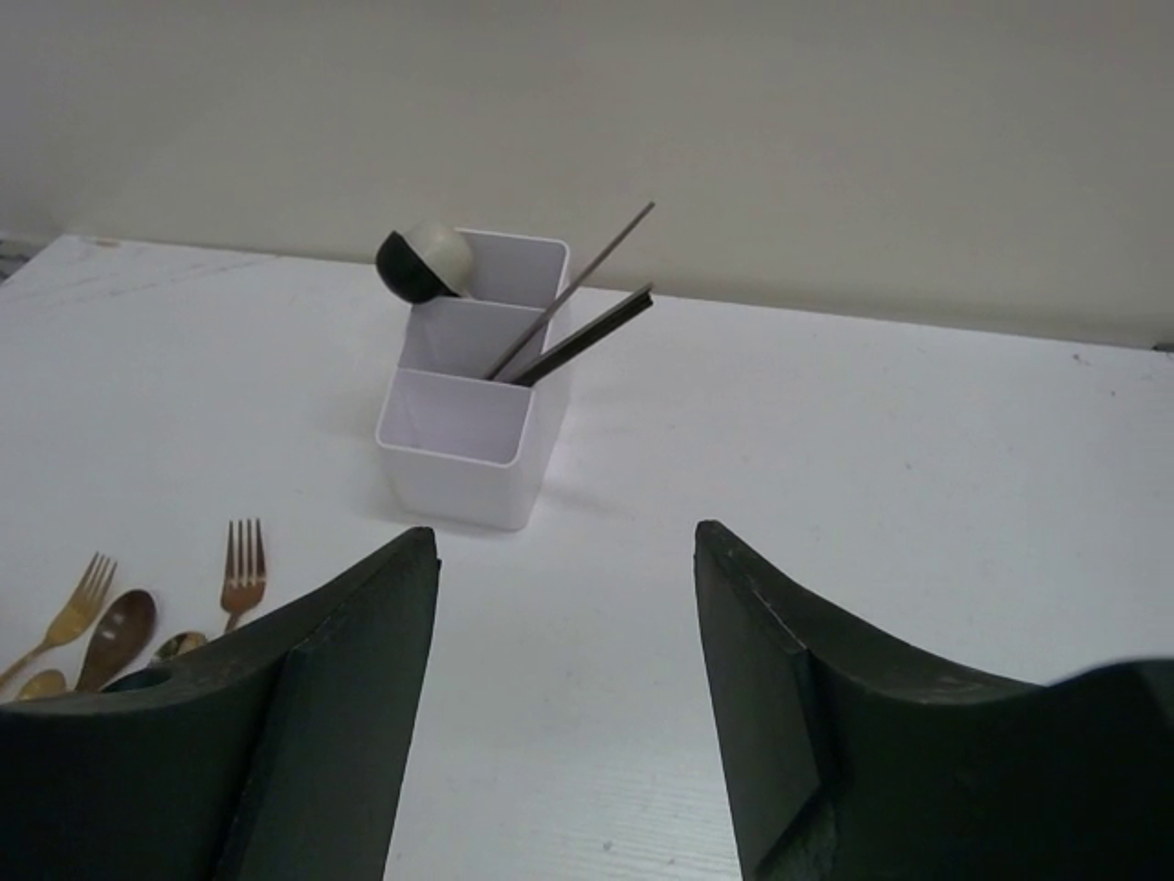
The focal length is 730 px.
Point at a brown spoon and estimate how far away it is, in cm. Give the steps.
Position in the image: (123, 632)
Edge pixels: (95, 628), (135, 658)
Apparent span = √((135 - 95)² + (658 - 628)²) = 50 px
Real span ≈ 3.1 cm
Distance = focal length × real span / apparent span = 730 × 3.1 / 50 = 45.3 cm
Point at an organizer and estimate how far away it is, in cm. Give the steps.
Position in the image: (466, 441)
Edge pixels: (442, 518), (522, 238)
Apparent span = √((522 - 442)² + (518 - 238)²) = 291 px
Real span ≈ 19.6 cm
Distance = focal length × real span / apparent span = 730 × 19.6 / 291 = 49.2 cm
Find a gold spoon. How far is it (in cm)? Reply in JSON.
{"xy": [50, 678], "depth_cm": 41.9}
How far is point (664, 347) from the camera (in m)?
0.614
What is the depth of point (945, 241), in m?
0.595
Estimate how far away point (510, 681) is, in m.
0.419
